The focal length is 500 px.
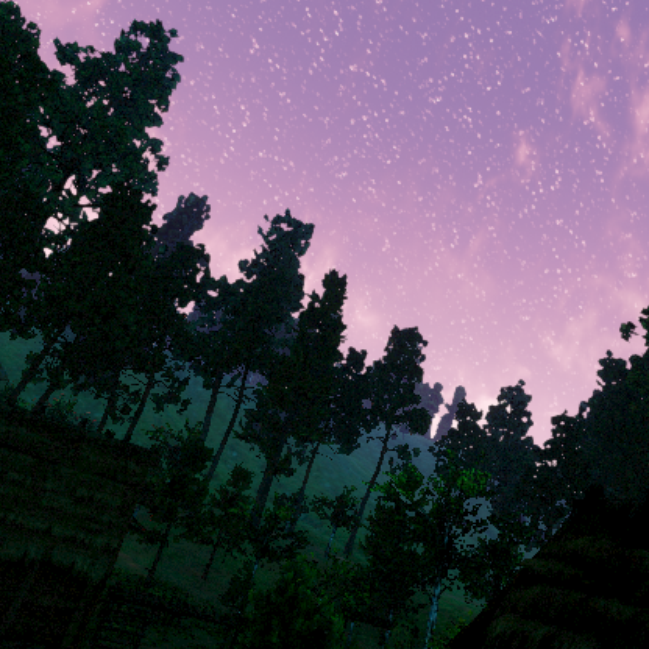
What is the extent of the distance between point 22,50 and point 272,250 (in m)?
34.2

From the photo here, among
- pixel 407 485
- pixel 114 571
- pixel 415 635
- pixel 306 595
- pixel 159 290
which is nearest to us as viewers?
pixel 306 595

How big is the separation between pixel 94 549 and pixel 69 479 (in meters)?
3.30

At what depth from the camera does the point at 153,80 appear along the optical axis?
70200 mm

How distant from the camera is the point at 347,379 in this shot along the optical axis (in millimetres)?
64267

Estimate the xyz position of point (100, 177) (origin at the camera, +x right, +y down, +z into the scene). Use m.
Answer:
(-26.79, -17.94, 64.03)

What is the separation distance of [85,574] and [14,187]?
38427 mm

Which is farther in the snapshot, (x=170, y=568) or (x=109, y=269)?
(x=109, y=269)

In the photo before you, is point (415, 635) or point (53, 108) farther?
point (53, 108)

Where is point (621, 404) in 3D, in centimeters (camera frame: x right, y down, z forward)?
(3787, 1026, 5968)

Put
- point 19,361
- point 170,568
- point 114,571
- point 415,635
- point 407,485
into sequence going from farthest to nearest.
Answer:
point 19,361
point 407,485
point 170,568
point 114,571
point 415,635

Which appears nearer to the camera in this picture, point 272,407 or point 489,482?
point 272,407

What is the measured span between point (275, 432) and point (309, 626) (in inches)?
2368

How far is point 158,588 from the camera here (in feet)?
103

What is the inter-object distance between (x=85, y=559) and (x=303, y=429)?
125 feet

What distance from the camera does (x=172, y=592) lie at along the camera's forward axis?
31.9 m

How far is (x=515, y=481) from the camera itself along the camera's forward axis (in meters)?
70.5

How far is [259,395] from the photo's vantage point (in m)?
60.3

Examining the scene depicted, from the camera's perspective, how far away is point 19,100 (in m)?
47.2

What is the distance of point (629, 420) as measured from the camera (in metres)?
57.2

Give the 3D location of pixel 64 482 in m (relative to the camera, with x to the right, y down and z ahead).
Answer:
(-9.97, 6.18, 20.83)

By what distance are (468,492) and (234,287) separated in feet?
154

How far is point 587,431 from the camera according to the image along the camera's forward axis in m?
64.0
